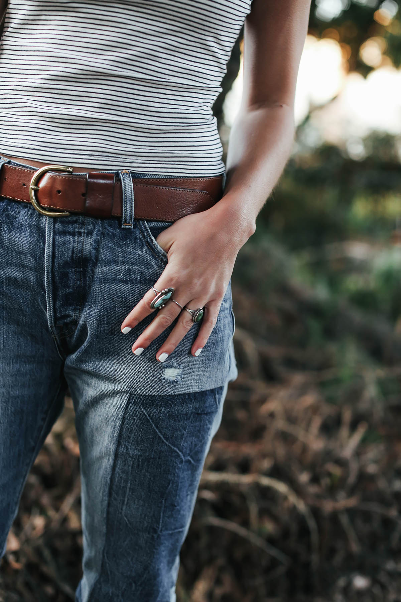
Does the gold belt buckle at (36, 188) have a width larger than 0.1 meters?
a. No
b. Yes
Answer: a
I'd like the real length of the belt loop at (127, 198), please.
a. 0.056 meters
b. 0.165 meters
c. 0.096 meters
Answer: a
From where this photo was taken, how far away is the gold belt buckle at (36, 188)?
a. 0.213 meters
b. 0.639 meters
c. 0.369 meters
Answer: b
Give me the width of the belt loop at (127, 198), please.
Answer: 0.011 meters
